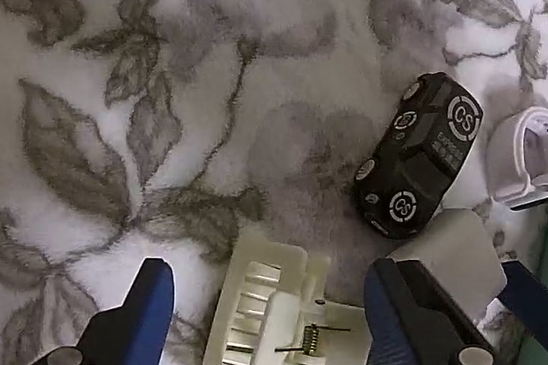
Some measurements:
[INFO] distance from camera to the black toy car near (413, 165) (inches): 7
